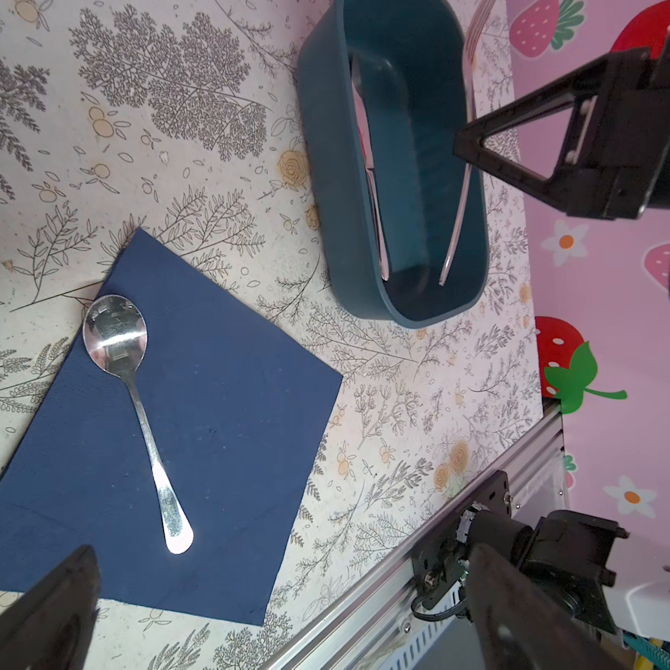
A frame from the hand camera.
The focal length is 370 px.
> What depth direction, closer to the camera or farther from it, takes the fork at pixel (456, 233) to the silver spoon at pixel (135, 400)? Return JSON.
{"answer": "closer"}
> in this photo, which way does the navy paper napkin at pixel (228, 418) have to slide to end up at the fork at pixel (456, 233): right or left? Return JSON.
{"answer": "right"}
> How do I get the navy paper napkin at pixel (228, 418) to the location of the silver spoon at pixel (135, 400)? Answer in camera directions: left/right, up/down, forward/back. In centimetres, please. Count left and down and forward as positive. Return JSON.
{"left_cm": 5.2, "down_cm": -1.7, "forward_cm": -3.8}
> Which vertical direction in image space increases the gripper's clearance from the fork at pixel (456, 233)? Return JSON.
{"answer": "down"}
